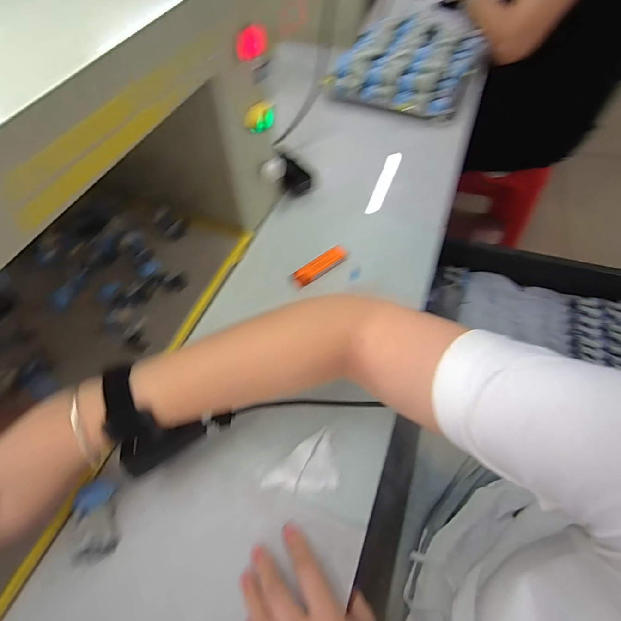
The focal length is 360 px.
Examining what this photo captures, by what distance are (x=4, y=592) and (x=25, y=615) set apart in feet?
0.104

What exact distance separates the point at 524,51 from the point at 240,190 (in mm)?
753

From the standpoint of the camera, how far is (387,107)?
663 mm

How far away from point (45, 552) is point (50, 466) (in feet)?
0.376

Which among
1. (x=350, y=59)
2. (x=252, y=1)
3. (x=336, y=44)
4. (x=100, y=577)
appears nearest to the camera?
(x=100, y=577)

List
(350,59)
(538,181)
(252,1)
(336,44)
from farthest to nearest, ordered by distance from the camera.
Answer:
(538,181) → (336,44) → (350,59) → (252,1)

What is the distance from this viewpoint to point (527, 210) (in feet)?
3.542

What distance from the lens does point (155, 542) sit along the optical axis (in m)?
0.327

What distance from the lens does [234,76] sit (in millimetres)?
377

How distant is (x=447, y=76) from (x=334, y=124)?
222 mm

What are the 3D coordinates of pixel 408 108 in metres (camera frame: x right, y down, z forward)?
(0.175, -0.361, 0.649)

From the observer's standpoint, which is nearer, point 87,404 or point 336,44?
point 87,404

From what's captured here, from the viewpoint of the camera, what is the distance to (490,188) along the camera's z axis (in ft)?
3.810

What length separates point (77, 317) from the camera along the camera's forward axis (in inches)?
17.40

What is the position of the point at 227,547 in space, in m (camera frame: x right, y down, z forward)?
(-0.075, 0.215, 0.329)

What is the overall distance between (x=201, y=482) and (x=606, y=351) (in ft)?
2.856

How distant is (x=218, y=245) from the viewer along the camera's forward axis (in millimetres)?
515

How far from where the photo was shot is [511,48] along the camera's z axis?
2.603 feet

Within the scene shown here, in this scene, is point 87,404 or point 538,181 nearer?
point 87,404

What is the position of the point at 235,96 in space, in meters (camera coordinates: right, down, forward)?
(-0.080, -0.230, 0.389)

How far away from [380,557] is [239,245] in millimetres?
443

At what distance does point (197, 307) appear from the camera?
0.448m
